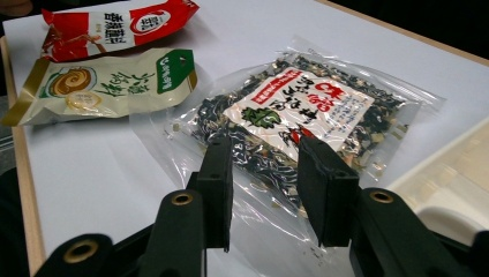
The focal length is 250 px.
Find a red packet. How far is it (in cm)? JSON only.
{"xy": [87, 34], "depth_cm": 34.4}
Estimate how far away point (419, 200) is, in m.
0.18
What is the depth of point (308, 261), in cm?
15.6
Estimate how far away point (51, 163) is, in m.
0.21
